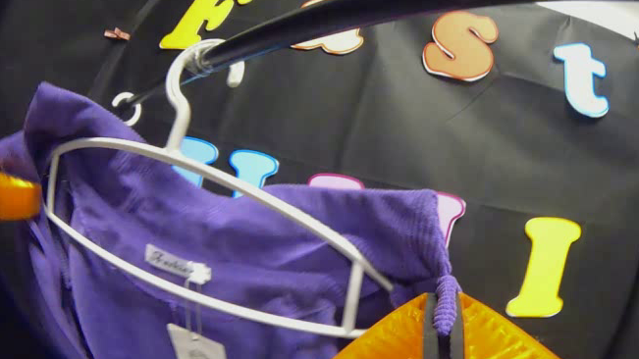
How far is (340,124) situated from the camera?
0.696 m

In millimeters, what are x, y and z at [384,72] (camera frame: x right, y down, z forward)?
(144, -291, 701)

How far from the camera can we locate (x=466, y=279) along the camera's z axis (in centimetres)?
58.1

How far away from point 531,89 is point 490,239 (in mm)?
444

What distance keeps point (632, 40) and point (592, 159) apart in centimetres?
62.8

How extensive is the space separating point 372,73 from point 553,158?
1.639 feet

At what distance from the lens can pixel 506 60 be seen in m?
0.645

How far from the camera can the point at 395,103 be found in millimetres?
679

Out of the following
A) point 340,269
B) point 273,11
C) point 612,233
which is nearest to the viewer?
point 340,269

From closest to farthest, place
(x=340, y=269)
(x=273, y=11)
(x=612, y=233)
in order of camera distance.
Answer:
(x=340, y=269)
(x=612, y=233)
(x=273, y=11)

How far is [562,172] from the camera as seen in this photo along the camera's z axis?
0.569 meters

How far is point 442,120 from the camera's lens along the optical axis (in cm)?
65.0

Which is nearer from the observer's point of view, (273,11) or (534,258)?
(534,258)

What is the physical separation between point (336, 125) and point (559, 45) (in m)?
0.697

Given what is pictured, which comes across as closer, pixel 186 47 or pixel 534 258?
pixel 534 258

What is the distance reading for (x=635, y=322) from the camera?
433 mm

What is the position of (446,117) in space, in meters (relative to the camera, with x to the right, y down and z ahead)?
(0.281, -0.160, 0.650)

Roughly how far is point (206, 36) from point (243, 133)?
1.322 ft

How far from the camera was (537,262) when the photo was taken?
550 millimetres

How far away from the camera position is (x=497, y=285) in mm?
565

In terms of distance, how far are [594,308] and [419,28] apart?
3.174 ft

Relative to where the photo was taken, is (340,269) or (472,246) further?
(472,246)

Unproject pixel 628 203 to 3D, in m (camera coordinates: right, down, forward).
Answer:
(0.768, 0.100, 0.511)
